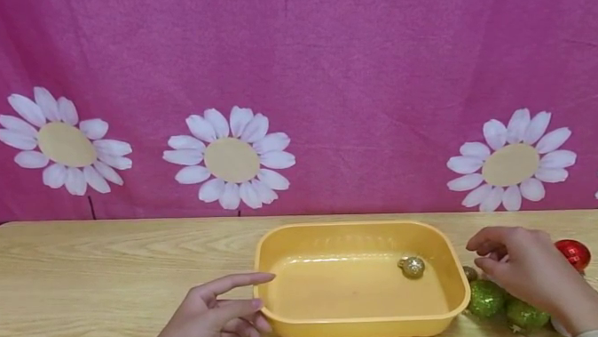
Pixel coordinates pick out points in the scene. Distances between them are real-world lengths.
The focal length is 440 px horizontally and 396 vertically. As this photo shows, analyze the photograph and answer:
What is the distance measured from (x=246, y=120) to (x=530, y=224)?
1.485 ft

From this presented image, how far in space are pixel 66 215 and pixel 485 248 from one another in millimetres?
614

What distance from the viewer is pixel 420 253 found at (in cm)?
60.0

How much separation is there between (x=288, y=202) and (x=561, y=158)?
39.6 cm

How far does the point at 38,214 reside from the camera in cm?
68.8

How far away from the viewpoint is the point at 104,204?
0.683 metres

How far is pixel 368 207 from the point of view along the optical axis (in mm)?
692

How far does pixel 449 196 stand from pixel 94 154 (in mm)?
521

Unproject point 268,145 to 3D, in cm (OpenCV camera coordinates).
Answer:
(-4.2, -3.4, 61.8)

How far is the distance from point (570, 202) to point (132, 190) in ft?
2.183

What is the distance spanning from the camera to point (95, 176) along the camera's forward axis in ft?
2.127

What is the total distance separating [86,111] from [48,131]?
8.0 cm

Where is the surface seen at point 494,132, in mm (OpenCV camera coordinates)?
(262, -52, 608)

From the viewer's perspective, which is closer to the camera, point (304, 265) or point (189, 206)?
point (304, 265)

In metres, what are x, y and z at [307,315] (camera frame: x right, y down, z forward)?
(0.010, 0.193, 0.518)

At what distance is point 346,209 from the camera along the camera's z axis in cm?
69.5

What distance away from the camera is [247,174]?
0.650 metres

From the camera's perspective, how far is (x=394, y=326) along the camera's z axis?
50.2 centimetres

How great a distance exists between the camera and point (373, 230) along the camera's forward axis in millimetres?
605
